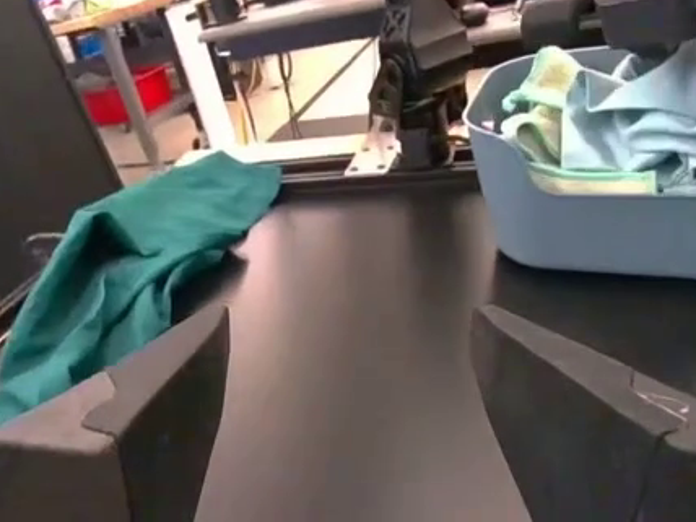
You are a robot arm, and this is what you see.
For the dark green towel at column 130, row 269, what's the left/right correction for the gripper?
[A] right 17.2 centimetres
[B] left 17.2 centimetres
Answer: [B]
The grey-blue basket at column 639, row 221: how far in front of the fingers, along the direction the hand points?
[A] 89.9 centimetres
[B] 22.2 centimetres
[C] 44.7 centimetres
[D] 11.1 centimetres
Answer: [B]
Say the move that gets the fingers lined up with the pale yellow-green cloth at column 543, row 100.
[A] left 16.8 centimetres / up 1.7 centimetres
[B] right 16.8 centimetres / up 1.7 centimetres
Answer: [B]
Left or right: which way must the jaws travel to line up with the grey-blue basket at column 639, row 221?
[A] left
[B] right
Answer: [B]
How far does the hand need to go straight ahead to be even with the dark green towel at column 130, row 269?
[A] 18.0 centimetres
[B] 69.0 centimetres
[C] 35.2 centimetres
[D] 135.1 centimetres
Answer: [C]
